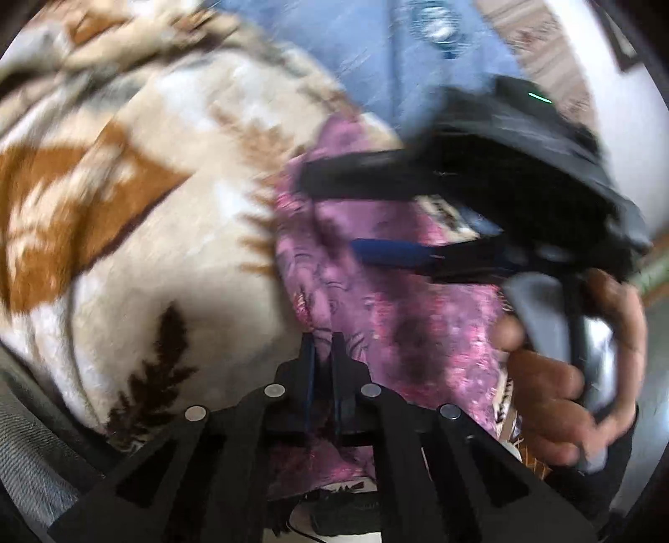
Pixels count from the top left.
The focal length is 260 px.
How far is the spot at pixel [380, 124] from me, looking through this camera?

About 42 centimetres

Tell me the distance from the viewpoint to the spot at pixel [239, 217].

About 16 centimetres

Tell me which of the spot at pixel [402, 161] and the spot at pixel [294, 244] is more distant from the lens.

The spot at pixel [294, 244]

